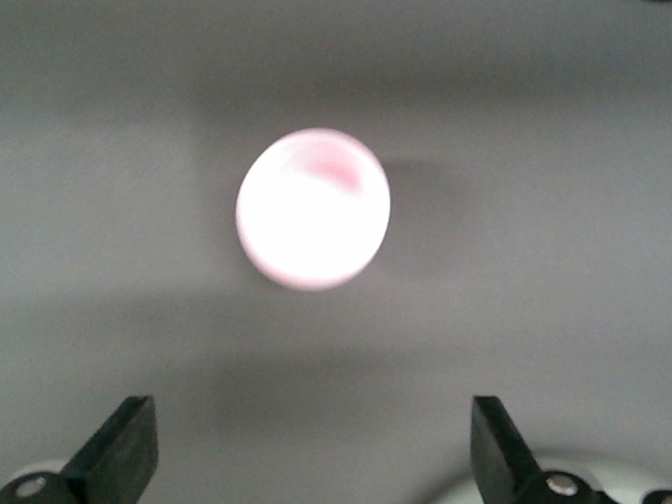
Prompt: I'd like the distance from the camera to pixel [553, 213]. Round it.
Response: Pixel [553, 213] sits about 14 in away.

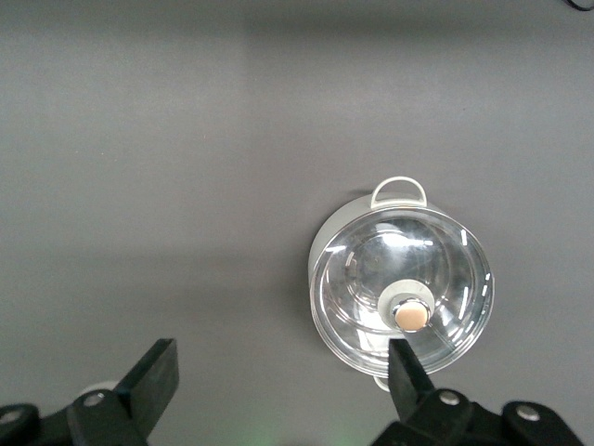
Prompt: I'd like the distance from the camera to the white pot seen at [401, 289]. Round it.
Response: The white pot seen at [401, 289] sits about 17 in away.

